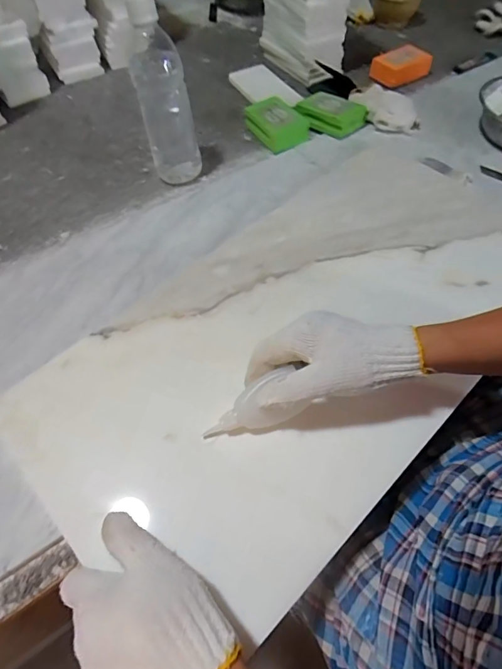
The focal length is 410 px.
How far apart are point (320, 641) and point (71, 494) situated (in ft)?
0.831

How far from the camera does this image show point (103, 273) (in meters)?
0.483

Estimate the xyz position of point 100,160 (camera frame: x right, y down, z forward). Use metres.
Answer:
(-0.228, -0.263, 0.618)

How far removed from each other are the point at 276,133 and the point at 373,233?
0.249 m

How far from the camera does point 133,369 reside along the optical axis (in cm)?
40.0

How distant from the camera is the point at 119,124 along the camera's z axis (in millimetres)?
675

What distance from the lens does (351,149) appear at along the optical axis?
609 mm

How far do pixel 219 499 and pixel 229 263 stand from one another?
25.9 cm

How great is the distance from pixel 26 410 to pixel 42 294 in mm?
153

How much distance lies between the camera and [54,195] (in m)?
0.581

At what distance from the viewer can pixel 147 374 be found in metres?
0.397

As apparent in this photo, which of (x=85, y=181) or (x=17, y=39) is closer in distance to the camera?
(x=85, y=181)

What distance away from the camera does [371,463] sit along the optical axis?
13.83 inches

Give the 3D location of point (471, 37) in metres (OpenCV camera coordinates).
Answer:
(0.449, -0.603, 0.830)

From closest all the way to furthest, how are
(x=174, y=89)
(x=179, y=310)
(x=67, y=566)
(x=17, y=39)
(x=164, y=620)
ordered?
(x=164, y=620)
(x=67, y=566)
(x=179, y=310)
(x=174, y=89)
(x=17, y=39)

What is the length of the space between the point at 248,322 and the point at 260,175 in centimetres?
26.6

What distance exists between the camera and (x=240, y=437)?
0.362 meters

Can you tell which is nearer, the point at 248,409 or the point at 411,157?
the point at 248,409

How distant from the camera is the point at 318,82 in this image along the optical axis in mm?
731

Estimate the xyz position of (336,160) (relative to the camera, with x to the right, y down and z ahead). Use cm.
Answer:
(12.4, -25.3, 59.3)

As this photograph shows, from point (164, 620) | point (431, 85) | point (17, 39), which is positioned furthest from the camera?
point (431, 85)

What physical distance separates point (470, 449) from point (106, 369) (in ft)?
1.245

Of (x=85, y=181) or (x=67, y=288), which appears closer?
(x=67, y=288)
